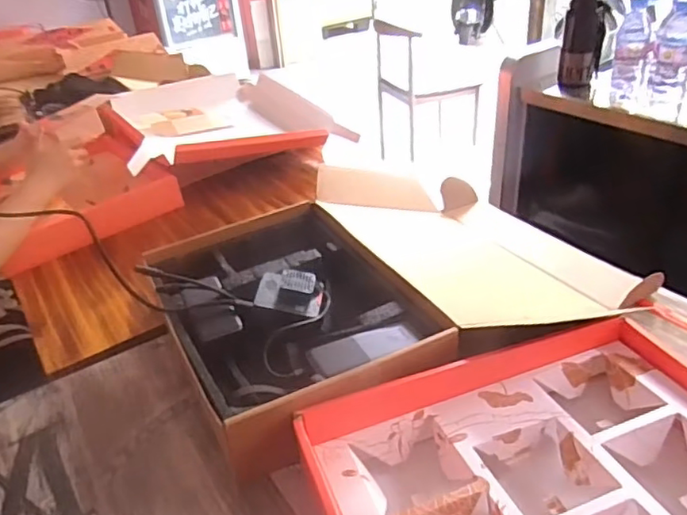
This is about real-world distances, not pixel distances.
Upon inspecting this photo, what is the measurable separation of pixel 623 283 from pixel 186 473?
58.4cm

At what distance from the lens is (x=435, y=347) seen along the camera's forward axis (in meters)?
0.601

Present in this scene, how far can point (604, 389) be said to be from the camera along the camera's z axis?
24.04 inches

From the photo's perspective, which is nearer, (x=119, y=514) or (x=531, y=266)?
(x=119, y=514)

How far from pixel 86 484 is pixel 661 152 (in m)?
1.669

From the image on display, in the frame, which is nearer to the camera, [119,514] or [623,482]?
[623,482]

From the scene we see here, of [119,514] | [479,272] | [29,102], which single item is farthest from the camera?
[29,102]

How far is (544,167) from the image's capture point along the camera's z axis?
2098 millimetres

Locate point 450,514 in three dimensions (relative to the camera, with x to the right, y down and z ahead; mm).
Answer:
(87, 210, 482)

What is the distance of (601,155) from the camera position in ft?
6.190

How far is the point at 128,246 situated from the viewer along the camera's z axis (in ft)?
3.278

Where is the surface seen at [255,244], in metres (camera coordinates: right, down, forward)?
(-0.125, -0.018, 0.826)

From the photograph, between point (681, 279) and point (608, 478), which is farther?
point (681, 279)

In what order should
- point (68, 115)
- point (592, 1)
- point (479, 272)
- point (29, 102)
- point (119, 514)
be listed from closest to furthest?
point (119, 514), point (479, 272), point (68, 115), point (592, 1), point (29, 102)

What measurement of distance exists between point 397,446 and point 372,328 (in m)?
0.145

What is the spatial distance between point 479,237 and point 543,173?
1304 millimetres

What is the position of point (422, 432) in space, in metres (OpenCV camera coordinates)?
(0.076, 0.168, 0.567)

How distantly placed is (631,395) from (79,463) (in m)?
0.565

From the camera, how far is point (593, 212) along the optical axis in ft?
6.549

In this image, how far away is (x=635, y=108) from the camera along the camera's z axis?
1159 millimetres

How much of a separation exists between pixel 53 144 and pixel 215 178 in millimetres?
316

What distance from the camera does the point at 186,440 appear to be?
2.014 ft

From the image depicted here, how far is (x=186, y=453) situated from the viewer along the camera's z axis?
598 mm
